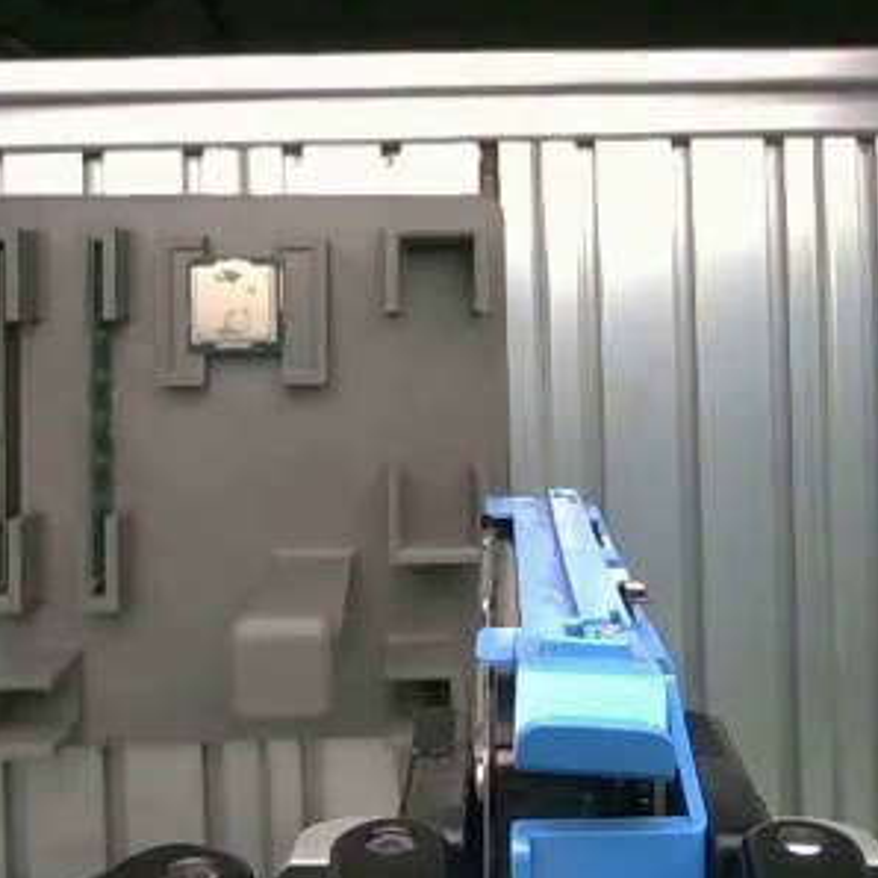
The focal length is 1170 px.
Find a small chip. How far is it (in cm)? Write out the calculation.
Location: (234, 301)
Opposite edges: (235, 257), (235, 352)
Size in the image = 352 - 257 = 95 px
Actual size ≈ 3.6 cm
Distance from the camera = focal length * actual size / size in the image = 1170 * 3.6 / 95 = 44.3 cm
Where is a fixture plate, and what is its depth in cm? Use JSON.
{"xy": [240, 475], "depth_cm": 46.0}
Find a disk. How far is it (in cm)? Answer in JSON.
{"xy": [570, 611], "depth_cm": 16.6}
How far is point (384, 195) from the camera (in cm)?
46.5
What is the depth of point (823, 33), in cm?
134.0
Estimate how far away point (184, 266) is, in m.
0.449
